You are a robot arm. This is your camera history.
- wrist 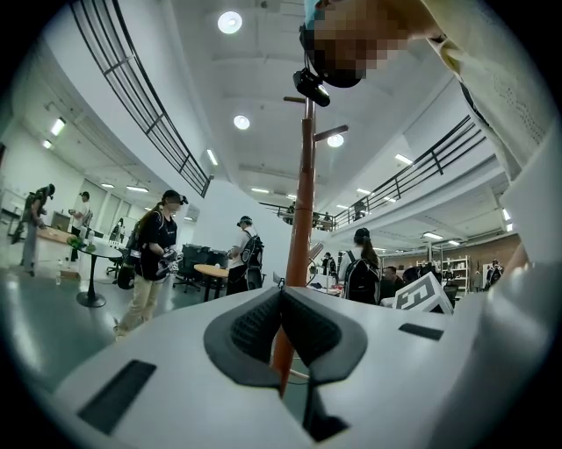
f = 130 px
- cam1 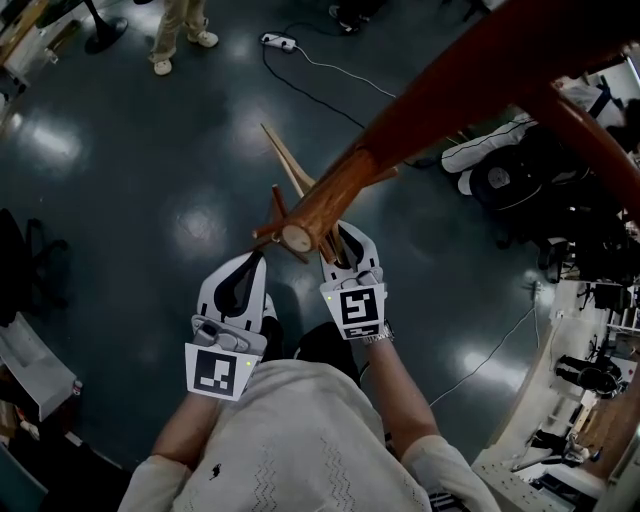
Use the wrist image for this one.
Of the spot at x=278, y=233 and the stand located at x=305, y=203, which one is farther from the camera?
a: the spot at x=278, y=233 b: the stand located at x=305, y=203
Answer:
a
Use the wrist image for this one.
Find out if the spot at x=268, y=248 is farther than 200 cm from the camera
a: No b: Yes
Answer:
b
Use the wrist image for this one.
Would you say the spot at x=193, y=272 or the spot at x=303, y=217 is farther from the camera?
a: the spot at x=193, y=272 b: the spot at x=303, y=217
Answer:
a
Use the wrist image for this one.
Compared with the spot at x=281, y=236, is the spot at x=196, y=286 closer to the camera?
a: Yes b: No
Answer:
a
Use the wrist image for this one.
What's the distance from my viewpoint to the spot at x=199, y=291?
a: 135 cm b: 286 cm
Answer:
b
